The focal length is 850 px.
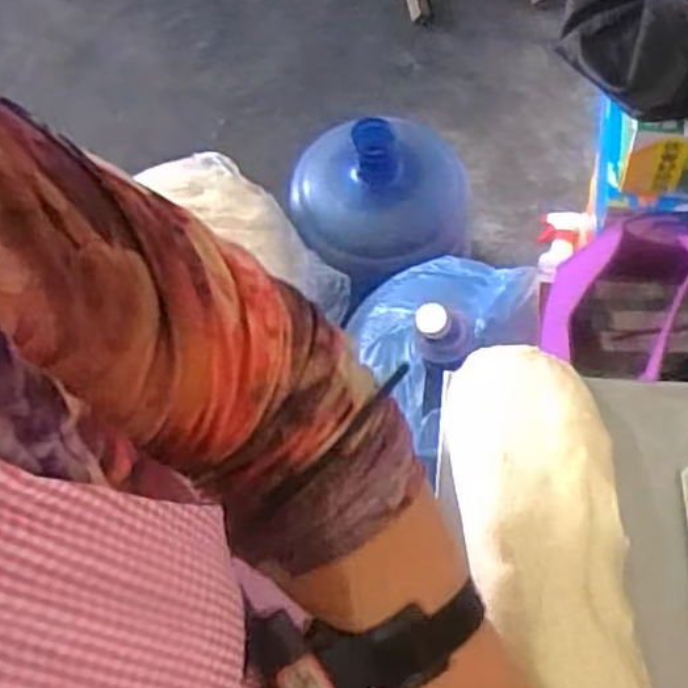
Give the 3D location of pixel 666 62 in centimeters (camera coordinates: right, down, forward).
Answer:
(27.2, -23.9, 67.5)

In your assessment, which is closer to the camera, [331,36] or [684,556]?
[684,556]

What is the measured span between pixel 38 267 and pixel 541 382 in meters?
0.304

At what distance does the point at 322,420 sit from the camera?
36.8 cm

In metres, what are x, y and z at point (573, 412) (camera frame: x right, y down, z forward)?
(0.135, 0.040, 0.480)

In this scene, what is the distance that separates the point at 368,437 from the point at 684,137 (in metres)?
0.492

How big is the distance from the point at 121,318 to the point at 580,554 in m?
0.285

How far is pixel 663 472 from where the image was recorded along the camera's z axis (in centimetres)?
50.2

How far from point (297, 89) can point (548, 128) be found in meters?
0.461

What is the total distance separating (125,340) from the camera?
0.931 feet

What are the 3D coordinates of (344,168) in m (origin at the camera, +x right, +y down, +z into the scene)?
(0.008, -0.221, 1.089)

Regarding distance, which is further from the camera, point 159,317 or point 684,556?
point 684,556

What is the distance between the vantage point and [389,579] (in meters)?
0.387

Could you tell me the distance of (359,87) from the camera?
157.7 cm

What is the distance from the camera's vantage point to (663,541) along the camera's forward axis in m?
0.493

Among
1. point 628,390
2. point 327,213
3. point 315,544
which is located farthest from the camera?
point 327,213

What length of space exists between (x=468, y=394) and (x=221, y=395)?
217 mm

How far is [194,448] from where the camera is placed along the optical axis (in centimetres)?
33.8

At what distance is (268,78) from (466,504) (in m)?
1.263

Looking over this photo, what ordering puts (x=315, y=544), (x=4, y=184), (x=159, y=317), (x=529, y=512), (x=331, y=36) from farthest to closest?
(x=331, y=36) > (x=529, y=512) > (x=315, y=544) > (x=159, y=317) > (x=4, y=184)

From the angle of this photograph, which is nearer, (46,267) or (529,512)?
(46,267)

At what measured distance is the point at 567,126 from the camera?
4.881ft

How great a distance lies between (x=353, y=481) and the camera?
14.70 inches
